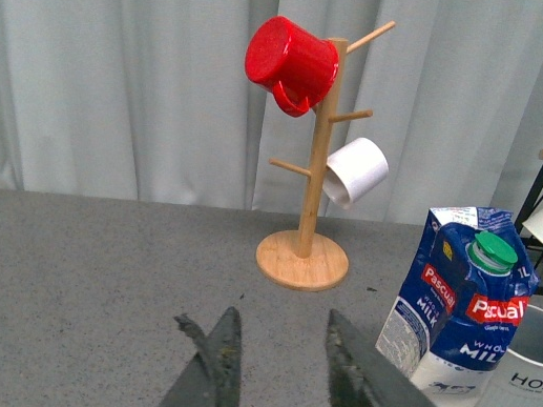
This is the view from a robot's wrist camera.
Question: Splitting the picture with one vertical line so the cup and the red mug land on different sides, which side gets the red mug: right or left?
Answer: left

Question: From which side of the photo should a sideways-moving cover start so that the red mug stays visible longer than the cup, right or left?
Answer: right

